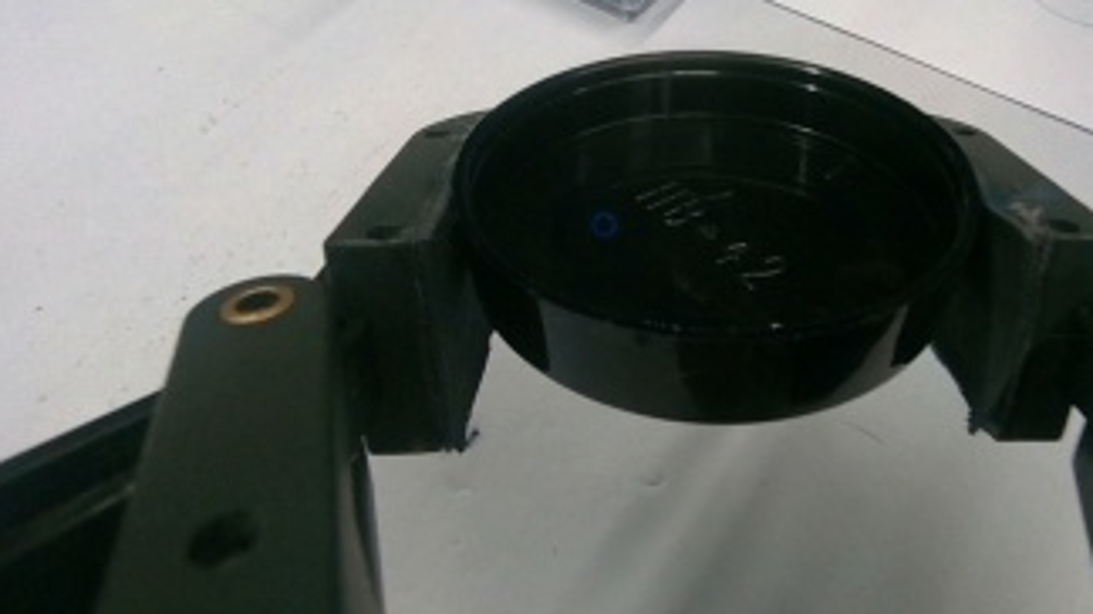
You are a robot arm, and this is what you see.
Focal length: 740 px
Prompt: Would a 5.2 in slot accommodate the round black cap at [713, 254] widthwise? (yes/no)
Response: Yes

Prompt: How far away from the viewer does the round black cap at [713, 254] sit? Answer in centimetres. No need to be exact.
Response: Roughly 10 cm from the viewpoint.

